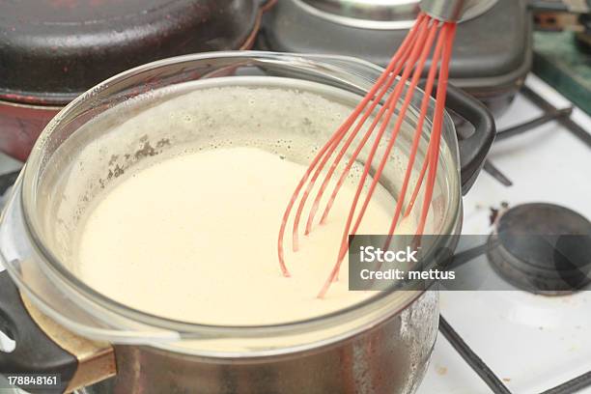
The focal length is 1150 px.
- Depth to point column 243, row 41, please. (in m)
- 0.660 metres
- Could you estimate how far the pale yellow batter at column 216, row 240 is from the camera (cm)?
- 54.5 centimetres
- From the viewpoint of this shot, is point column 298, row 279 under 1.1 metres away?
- yes
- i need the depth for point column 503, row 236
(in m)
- 0.631 metres
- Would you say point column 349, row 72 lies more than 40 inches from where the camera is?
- no
